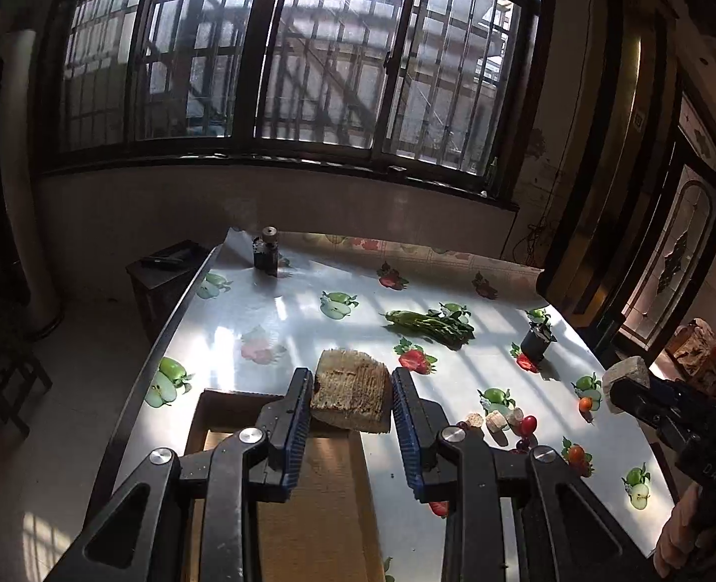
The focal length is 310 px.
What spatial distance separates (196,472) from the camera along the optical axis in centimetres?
6.0

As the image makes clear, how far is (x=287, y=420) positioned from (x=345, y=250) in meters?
0.684

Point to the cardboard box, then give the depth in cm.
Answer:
(314, 518), 27.1 cm

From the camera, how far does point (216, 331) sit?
49.0 cm

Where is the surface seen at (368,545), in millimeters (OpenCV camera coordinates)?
(13, 265, 239)

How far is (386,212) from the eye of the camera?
135.2 centimetres

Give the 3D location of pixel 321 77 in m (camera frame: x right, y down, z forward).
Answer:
(-0.159, -0.953, 1.119)

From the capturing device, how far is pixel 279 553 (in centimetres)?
22.7

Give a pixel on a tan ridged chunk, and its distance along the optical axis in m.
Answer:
(351, 389), 0.103 m

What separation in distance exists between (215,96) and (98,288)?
1278mm

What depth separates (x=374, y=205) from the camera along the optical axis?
133.0cm

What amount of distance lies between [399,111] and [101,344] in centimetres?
188.4

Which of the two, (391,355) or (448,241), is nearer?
(391,355)

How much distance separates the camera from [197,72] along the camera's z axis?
3.275ft

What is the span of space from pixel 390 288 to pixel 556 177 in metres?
1.309

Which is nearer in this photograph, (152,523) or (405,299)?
(152,523)

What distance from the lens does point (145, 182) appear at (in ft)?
3.600

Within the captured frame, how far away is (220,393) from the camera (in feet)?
1.153

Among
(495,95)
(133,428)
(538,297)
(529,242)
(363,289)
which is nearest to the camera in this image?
(133,428)
